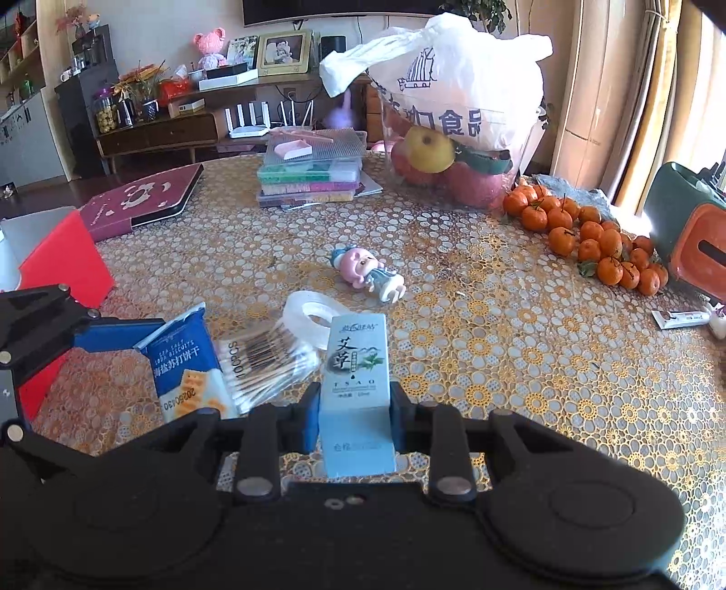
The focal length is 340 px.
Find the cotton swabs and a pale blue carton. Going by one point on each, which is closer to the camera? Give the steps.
Cotton swabs: pixel (268, 363), depth ≈ 22.7 cm
Pale blue carton: pixel (356, 395), depth ≈ 12.6 cm
Depths: 12.6 < 22.7
Answer: pale blue carton
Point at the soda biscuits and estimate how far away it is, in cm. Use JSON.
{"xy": [186, 363], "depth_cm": 15.6}
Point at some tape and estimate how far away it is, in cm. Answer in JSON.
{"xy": [313, 318], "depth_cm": 25.4}
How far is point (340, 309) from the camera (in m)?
0.27
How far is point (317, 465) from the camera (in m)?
0.20
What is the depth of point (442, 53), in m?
0.27
